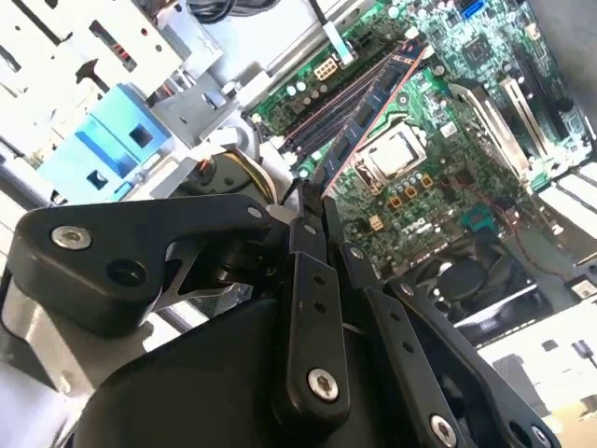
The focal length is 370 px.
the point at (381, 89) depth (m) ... 0.153
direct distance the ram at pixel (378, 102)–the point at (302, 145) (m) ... 0.212
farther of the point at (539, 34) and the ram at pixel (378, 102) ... point at (539, 34)
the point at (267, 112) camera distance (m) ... 0.355
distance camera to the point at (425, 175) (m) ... 0.370
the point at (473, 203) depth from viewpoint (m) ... 0.390
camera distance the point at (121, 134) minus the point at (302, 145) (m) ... -0.148
